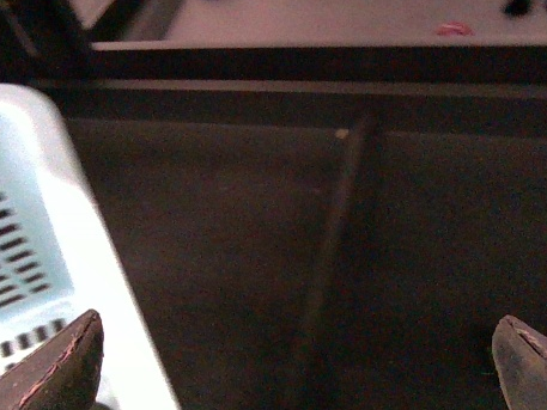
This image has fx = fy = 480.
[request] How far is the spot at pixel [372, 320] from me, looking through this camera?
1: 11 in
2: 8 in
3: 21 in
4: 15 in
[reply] 3
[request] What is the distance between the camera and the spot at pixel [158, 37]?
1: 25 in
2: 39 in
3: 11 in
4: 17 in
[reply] 2
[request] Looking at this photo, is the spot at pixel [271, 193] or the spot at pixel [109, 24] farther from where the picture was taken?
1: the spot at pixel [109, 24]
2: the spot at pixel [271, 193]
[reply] 1
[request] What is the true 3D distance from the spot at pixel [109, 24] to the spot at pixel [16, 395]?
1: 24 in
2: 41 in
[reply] 2
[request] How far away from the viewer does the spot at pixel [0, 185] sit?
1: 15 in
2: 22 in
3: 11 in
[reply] 3
